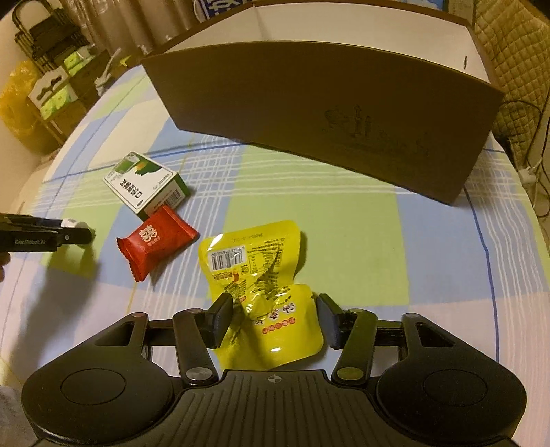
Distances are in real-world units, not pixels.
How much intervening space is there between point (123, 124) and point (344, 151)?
1.302ft

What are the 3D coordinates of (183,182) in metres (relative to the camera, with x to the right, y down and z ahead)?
(-0.089, -0.055, 0.237)

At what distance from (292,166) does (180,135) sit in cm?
17.1

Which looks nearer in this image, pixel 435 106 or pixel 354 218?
pixel 435 106

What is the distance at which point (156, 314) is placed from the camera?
0.188 m

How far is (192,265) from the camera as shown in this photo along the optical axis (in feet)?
0.673

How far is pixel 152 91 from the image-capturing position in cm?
42.0

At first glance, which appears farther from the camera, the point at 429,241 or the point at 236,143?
the point at 236,143

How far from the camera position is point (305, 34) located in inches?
12.73

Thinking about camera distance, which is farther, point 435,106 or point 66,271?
point 66,271

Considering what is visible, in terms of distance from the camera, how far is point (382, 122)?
15.9 centimetres

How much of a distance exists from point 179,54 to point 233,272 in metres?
0.207

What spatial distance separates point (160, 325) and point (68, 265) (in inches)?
10.20

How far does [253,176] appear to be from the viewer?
24.3 cm

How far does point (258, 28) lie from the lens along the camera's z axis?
339mm

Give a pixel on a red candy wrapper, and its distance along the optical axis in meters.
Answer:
(156,238), 0.201 meters

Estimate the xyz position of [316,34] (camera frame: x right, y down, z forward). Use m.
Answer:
(0.067, -0.326, 0.314)

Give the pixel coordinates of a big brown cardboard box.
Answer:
(323,113)

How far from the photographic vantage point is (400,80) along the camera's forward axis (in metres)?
0.122

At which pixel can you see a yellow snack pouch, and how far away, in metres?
(261, 275), 0.158 metres
